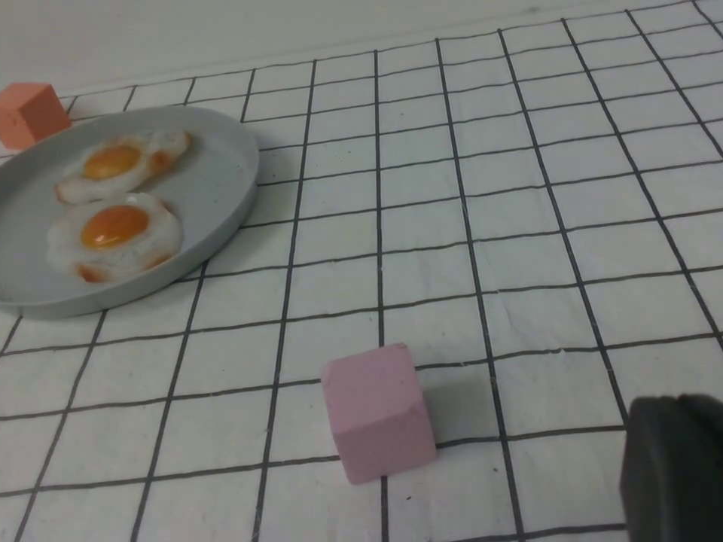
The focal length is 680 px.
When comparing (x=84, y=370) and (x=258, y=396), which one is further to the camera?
(x=84, y=370)

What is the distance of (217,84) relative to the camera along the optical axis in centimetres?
54.3

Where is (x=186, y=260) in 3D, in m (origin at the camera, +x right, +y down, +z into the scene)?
(-0.091, -0.006, 0.362)

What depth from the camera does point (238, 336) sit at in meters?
0.334

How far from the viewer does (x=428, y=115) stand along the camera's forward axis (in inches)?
17.97

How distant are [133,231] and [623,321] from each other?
0.270 meters

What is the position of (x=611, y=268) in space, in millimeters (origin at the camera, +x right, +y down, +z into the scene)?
(120, -1, 322)

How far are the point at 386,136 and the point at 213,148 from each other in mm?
116

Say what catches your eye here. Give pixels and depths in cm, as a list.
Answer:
- pink cube (375, 409): 24.2 cm

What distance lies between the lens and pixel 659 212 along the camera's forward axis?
34.5 centimetres

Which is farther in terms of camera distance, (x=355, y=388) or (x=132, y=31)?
(x=132, y=31)

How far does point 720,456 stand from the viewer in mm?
88

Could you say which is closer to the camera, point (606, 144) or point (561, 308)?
point (561, 308)

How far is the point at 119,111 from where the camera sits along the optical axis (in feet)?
1.764

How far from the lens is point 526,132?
420 mm

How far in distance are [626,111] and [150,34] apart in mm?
369

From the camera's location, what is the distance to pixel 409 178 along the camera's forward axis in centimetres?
40.7

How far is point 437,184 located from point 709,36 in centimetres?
23.7
